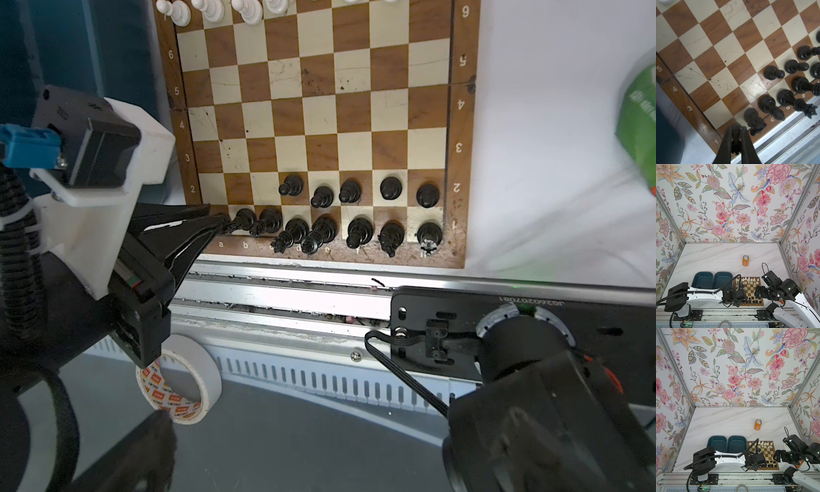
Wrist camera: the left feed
side-to-side offset of the tape roll near (178, 385) from fingertips
Use m.
0.182 m left.
Determine the axial distance between the fingertips and the tape roll near (178, 385). Use m.
0.221 m.
